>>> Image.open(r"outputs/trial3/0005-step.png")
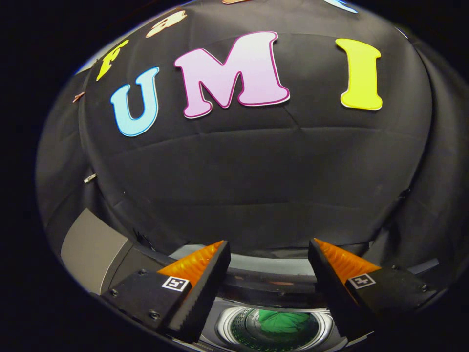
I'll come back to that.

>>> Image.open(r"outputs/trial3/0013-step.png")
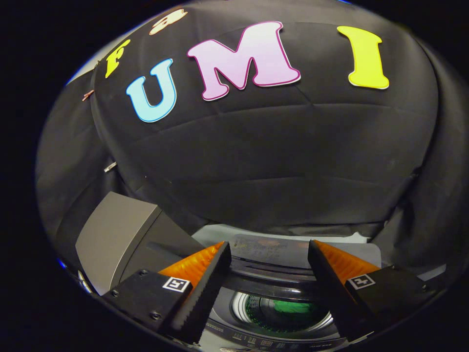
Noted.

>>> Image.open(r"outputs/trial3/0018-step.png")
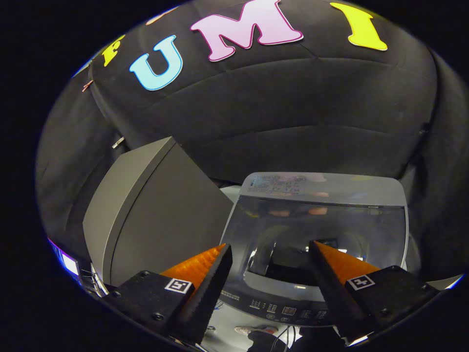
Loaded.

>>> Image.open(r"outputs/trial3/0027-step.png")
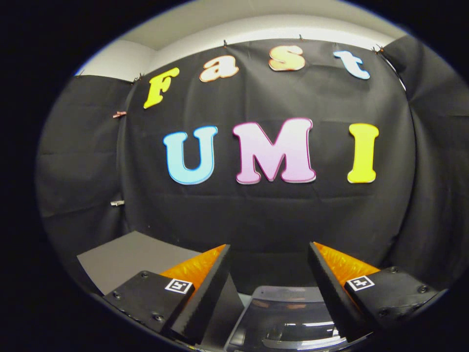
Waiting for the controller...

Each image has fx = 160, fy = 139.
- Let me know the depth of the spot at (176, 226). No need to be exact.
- Approximately 0.87 m.
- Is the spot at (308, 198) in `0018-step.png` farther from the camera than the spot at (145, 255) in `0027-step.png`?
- No.
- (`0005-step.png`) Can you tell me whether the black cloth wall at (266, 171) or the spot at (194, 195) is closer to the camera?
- The black cloth wall at (266, 171).
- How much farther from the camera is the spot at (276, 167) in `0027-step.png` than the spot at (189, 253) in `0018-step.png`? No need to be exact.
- 0.39 m.
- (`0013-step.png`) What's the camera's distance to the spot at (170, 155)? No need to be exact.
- Approximately 0.78 m.
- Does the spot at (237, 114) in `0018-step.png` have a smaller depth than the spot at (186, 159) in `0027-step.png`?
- Yes.
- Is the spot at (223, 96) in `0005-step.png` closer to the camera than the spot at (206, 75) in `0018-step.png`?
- Yes.
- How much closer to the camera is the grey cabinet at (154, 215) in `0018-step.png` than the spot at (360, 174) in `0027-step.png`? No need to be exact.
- 0.33 m.
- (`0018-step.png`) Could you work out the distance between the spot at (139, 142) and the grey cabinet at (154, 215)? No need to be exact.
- Approximately 0.99 m.
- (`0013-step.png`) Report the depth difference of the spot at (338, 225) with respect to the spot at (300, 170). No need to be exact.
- Approximately 0.16 m.
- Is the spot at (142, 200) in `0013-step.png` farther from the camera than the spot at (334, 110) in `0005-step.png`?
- Yes.
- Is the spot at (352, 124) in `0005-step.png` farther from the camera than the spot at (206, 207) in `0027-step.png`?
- No.
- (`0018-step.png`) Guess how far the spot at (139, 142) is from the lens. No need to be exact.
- Approximately 0.97 m.
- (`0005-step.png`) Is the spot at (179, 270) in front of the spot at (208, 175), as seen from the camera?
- Yes.
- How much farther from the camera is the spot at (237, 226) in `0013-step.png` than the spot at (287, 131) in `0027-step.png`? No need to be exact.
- 0.40 m.
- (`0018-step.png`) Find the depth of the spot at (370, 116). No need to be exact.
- Approximately 0.42 m.
